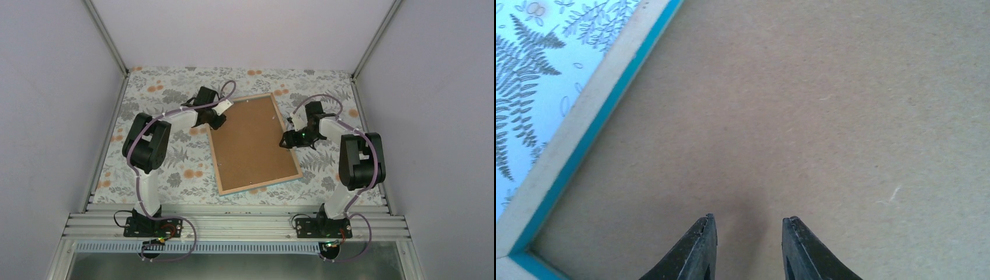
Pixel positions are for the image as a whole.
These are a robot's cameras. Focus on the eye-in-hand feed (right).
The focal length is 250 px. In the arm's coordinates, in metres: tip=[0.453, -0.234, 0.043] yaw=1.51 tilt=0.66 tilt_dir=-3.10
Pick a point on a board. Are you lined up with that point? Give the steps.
Board: at (822, 105)
Spot straight below the gripper: (754, 222)
Gap right in the image ≈ 0.038 m
Gap up in the image ≈ 0.058 m
Image right, in the arm's axes = (cos(yaw), sin(yaw)) = (cos(1.51), sin(1.51)) = (0.061, 0.998)
Image up, in the arm's axes = (-sin(yaw), cos(yaw)) = (-0.998, 0.061)
Move = gap right × image right + gap up × image up = 0.038 × (0.061, 0.998) + 0.058 × (-0.998, 0.061) = (-0.056, 0.041) m
New position = tip + move = (0.453, -0.234) + (-0.056, 0.041) = (0.397, -0.193) m
Distance to move = √((-0.056)² + 0.041²) = 0.069 m
Lined up (within 0.02 m)? 0.069 ≥ 0.02, so no
